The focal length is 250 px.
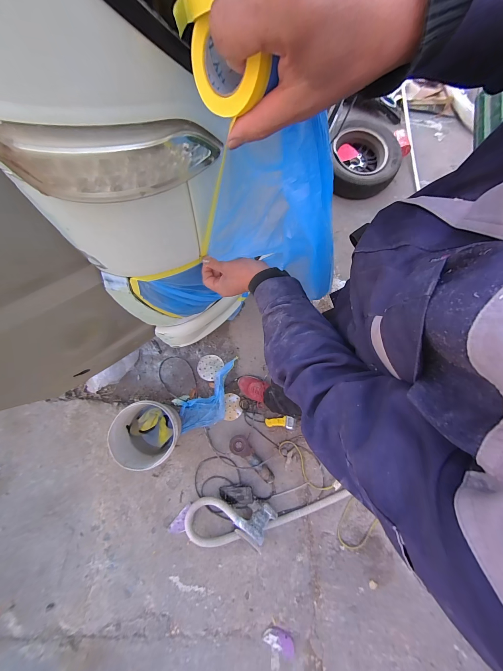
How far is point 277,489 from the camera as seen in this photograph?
1.235 metres

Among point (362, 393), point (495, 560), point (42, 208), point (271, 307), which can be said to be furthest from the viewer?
point (271, 307)

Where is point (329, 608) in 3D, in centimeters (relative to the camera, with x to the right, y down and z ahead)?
(35.6, 124.2, 112.7)

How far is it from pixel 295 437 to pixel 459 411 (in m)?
1.255

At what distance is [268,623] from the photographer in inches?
43.16

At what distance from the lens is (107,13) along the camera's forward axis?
17.0 cm

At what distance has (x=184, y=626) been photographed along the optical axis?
1.059m

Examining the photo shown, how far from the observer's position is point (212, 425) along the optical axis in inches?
49.31

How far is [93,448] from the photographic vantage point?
3.904 feet

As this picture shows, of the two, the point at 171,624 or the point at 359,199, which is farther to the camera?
the point at 359,199

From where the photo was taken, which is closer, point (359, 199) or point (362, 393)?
point (362, 393)

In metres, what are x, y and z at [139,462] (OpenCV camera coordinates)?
(-0.459, 0.521, 1.013)

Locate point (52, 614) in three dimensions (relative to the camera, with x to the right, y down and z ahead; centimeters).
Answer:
(-83.1, 116.5, 103.4)

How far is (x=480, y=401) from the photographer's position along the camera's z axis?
0.136 metres

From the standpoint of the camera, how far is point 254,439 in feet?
4.123

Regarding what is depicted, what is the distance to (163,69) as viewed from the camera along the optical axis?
214 millimetres

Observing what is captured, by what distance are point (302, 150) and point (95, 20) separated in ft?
0.580

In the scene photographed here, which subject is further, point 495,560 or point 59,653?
point 59,653

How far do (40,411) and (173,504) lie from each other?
2.589ft

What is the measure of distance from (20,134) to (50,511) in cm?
153.1

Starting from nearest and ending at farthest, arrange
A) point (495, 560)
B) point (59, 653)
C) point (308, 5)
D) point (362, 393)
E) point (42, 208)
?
point (495, 560)
point (308, 5)
point (362, 393)
point (42, 208)
point (59, 653)

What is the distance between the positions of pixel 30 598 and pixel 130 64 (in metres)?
1.777

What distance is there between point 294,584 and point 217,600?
353mm
